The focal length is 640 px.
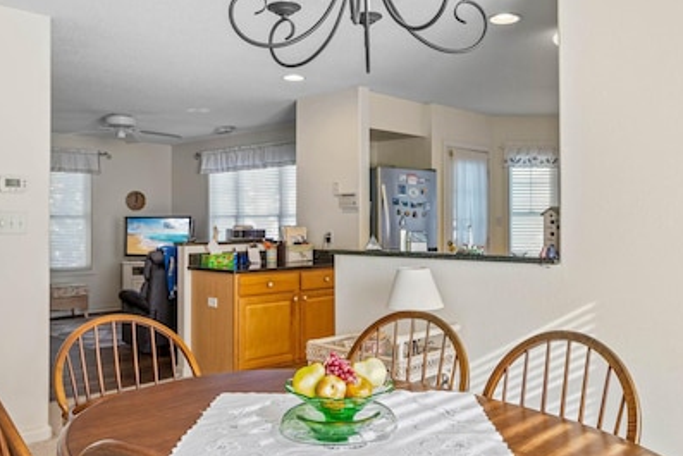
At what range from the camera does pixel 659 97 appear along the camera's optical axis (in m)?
2.33

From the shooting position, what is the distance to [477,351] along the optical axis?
2.91 m

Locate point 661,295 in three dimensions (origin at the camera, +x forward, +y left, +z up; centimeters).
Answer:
(230, -119, -25)

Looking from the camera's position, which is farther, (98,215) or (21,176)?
(98,215)

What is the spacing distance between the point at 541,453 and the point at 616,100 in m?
1.62

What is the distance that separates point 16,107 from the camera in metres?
3.52

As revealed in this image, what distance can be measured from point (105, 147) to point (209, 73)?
4.34m

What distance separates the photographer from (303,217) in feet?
19.0

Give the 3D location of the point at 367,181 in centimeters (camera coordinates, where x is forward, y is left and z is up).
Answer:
(535, -22, 39)

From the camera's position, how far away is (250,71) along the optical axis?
4.83 meters

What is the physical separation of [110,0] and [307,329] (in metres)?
2.72

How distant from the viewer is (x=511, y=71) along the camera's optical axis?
4861 millimetres

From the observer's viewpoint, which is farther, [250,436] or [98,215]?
[98,215]

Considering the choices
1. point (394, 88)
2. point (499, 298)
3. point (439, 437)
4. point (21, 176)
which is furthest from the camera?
point (394, 88)

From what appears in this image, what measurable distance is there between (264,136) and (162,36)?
3.77 meters

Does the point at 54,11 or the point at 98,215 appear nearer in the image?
the point at 54,11

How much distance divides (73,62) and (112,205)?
433 cm

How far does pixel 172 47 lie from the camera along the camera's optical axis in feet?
13.8

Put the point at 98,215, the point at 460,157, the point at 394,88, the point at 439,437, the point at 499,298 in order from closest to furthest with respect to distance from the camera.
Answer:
the point at 439,437
the point at 499,298
the point at 394,88
the point at 460,157
the point at 98,215

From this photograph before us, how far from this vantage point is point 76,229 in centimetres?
845

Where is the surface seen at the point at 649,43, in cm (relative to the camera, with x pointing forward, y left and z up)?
(236, -116, 69)

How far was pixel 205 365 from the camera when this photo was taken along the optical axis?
4.85 meters

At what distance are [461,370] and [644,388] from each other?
0.83 m
